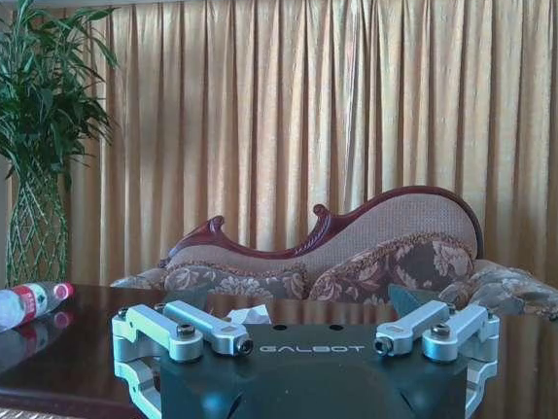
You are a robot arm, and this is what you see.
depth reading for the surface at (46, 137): 2.0 m
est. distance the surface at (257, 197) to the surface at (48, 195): 1.3 m
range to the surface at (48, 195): 2.2 m
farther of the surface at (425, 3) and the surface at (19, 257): the surface at (425, 3)
